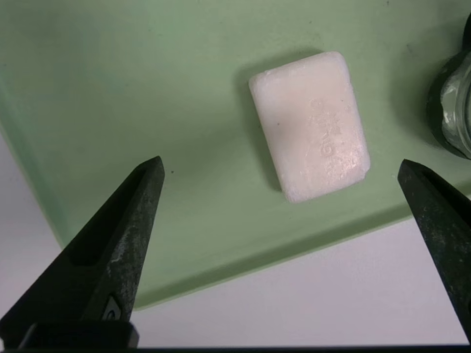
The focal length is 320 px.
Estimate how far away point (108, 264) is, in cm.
7.3
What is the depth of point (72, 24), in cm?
19.9
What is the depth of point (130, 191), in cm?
10.0
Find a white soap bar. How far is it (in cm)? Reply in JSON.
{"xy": [308, 125], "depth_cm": 19.4}
